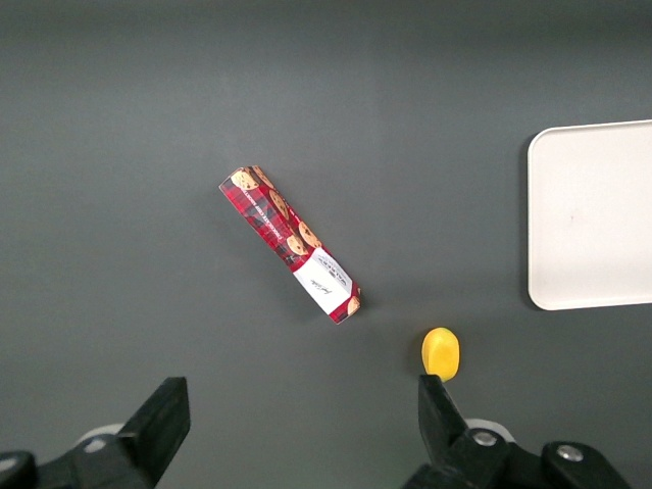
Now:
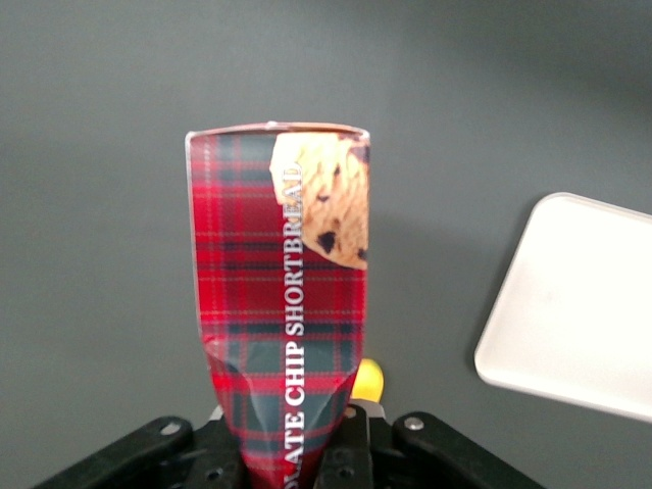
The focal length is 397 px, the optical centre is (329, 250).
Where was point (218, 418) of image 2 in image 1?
on the gripper
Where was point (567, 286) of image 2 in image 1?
[584, 204]
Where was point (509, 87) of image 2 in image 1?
[468, 64]
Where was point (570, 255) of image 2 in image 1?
[576, 177]
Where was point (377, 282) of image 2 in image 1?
[420, 255]
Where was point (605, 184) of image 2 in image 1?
[579, 109]
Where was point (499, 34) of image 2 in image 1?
[445, 29]
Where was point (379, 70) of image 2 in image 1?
[363, 89]
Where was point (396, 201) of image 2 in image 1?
[412, 183]
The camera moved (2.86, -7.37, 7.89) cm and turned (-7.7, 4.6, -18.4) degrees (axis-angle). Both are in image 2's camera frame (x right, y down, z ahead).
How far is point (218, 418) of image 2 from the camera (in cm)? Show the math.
In image 1: it moves with the camera, so can't triangulate
Depth by eye ≈ 11.9 cm
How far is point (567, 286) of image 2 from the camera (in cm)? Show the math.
In image 1: (584, 204)
Lens distortion: small
Corrected for the turn = (584, 204) rotated by (7.7, -4.6, 18.4) degrees = (554, 229)
Disparity in y = 229 − 286 = -57 px
Pixels from centre = 229 − 250 = -21 px
Depth = (focal length × move down − pixels from centre × move ahead) / disparity = (397 × (-7.37) − (-21) × 7.89) / (-57) = (-2925.89 − (-165.69)) / (-57) = -2760.2 / (-57) = 48.4 cm
